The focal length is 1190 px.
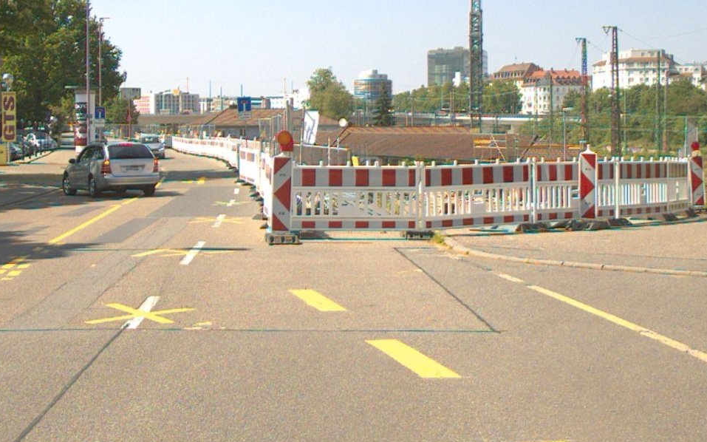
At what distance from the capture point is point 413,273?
13.3 m

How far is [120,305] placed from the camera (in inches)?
419

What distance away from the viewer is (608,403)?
6.85 metres

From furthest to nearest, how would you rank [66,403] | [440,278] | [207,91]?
1. [207,91]
2. [440,278]
3. [66,403]

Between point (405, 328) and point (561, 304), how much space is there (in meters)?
1.94

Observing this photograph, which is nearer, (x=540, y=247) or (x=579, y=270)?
(x=579, y=270)

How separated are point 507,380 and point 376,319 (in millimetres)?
2776

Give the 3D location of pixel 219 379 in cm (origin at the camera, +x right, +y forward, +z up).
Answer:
(-83, 738, -92)

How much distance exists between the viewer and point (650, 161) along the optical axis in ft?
70.3

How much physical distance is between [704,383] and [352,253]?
8.43 metres

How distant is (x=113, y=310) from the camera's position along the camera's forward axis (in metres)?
10.4

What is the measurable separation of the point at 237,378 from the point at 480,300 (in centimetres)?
413

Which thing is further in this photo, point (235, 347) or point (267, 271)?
point (267, 271)

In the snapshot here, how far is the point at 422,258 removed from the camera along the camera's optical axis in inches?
595

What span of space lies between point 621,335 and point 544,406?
2.46 m

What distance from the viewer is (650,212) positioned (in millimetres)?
21550

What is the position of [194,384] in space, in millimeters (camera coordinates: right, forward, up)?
(-959, 7256, -939)

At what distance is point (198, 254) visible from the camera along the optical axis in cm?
1507

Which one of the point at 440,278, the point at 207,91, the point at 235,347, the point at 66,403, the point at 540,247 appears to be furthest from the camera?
the point at 207,91

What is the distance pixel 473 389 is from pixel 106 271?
727 cm

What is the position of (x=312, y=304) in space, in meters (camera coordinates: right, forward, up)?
(-0.36, 10.78, -0.71)

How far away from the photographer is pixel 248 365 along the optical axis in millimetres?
7927

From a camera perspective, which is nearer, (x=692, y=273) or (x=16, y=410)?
(x=16, y=410)
